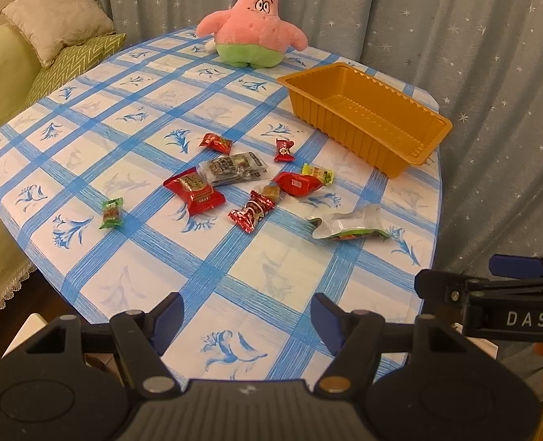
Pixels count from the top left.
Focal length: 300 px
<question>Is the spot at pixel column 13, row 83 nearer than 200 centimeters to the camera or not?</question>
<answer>yes</answer>
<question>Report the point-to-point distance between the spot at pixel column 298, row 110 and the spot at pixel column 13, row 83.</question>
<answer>approximately 128.9 centimeters</answer>
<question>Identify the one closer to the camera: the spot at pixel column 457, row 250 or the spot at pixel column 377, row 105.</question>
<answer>the spot at pixel column 377, row 105</answer>
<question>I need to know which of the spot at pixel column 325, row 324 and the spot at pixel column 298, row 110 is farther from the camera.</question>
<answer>the spot at pixel column 298, row 110</answer>
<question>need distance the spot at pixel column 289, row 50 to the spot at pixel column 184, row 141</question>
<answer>approximately 52.5 centimeters</answer>
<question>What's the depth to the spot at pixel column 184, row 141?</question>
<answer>approximately 44.7 centimeters</answer>
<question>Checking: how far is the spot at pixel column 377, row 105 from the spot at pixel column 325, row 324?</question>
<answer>approximately 56.3 centimeters</answer>
